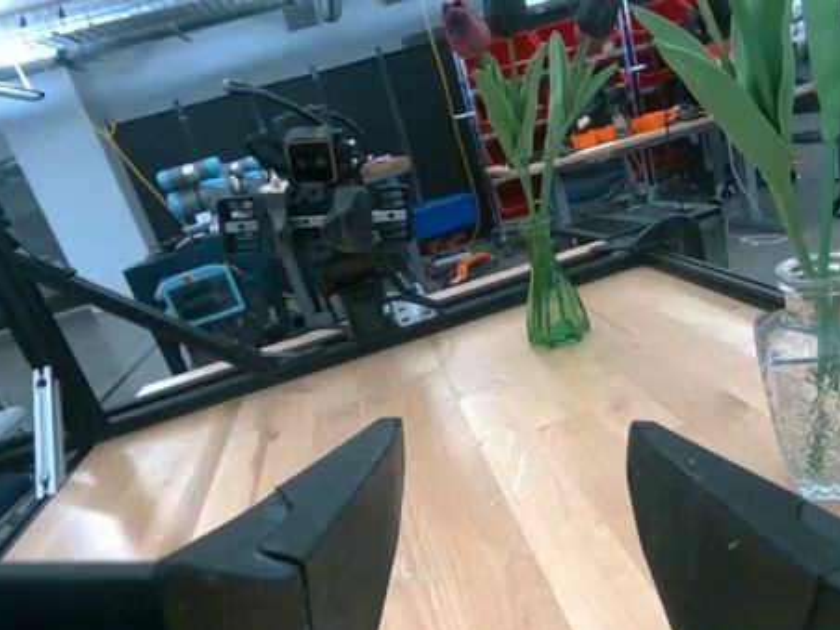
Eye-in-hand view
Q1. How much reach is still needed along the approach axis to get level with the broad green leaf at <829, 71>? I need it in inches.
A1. About 8.1 in

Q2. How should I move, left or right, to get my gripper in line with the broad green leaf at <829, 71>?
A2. Right

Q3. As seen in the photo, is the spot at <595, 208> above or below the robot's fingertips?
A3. Above

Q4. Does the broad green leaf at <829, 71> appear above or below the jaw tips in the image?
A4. Above

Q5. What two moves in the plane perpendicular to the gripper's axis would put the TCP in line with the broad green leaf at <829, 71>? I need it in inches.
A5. 6.2 in right, 2.9 in up

